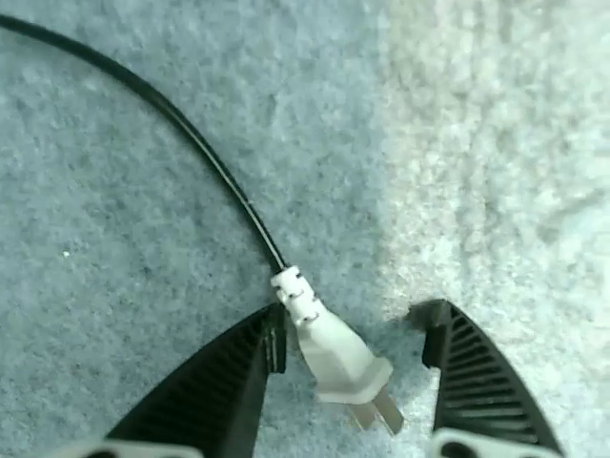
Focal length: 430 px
Question: how far away is the spot at (468, 185) from the camera in this shot
Answer: Around 0.112 m

Question: For the log: distance between the spot at (66, 258) and the spot at (225, 161)?
Answer: Around 0.069 m

Question: What depth would a depth sensor at the camera report for the spot at (284, 60)?
Answer: Around 0.109 m

Question: does the camera sit more than 0.2 m from the spot at (471, 81)
Write 1 for yes and 0 for no.
Answer: 0

Question: Depth estimate for the spot at (225, 161), please.
Answer: Around 0.122 m

